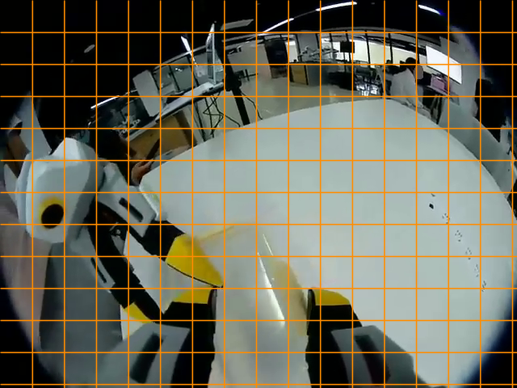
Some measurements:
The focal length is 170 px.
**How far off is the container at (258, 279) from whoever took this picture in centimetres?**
18.3 centimeters

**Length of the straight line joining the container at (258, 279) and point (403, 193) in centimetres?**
25.0 centimeters

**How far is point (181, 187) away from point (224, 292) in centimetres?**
24.0 centimeters

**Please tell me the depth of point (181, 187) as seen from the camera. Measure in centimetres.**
33.2 centimeters

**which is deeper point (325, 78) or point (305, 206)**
point (325, 78)

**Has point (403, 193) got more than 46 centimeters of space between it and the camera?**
no

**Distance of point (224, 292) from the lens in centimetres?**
18.1 centimeters

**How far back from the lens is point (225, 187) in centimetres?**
29.6 centimeters

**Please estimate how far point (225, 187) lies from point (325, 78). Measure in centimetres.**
488.4 centimeters

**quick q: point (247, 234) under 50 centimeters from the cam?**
yes

